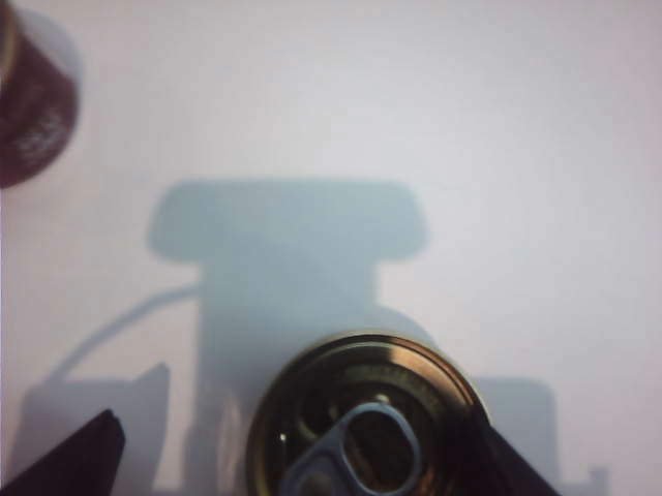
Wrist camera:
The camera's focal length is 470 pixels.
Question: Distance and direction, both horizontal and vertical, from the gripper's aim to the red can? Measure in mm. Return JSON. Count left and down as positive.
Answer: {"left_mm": 69, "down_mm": -52}

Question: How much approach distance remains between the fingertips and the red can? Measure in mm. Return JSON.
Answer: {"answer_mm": 61}

